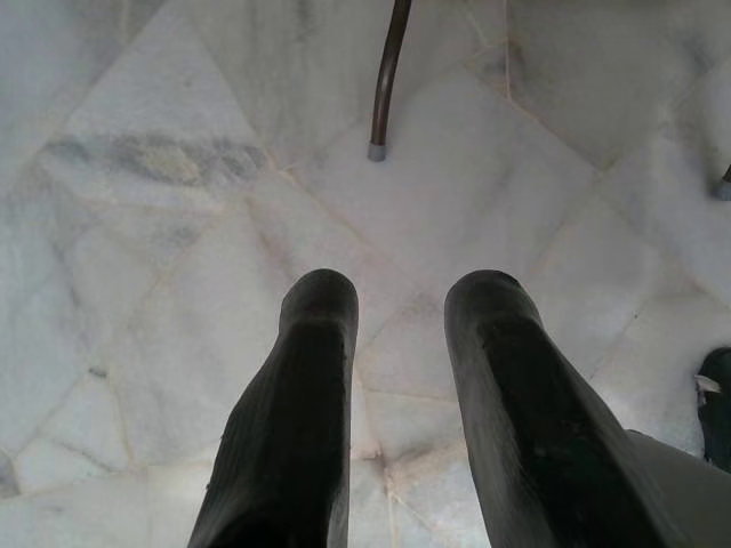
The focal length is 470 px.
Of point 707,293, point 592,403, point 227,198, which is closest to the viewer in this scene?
point 592,403

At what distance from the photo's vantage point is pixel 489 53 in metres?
0.665

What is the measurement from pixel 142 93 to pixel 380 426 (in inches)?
24.39

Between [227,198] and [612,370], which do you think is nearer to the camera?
[612,370]

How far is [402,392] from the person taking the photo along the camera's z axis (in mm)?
652

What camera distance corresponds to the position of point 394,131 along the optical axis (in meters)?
0.673

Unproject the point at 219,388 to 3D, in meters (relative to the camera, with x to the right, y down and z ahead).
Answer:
(-0.216, 0.164, 0.696)

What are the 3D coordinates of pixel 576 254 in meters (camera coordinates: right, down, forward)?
(0.271, -0.029, 0.626)

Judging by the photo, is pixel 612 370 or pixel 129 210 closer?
pixel 612 370

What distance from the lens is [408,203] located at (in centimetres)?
66.3

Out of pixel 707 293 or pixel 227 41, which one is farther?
pixel 227 41

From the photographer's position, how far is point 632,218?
61.9cm

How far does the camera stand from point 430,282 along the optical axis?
653mm

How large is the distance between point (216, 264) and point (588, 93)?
570mm

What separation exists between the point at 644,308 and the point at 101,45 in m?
0.894

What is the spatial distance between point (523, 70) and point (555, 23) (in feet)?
0.257

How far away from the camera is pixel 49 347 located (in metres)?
0.748

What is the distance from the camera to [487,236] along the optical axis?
64.4 centimetres

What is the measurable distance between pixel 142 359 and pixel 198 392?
0.336ft

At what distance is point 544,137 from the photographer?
0.644 m

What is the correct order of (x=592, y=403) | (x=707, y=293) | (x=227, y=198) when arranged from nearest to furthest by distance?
(x=592, y=403), (x=707, y=293), (x=227, y=198)

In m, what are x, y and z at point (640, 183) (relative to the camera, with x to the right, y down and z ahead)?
(0.352, -0.121, 0.621)
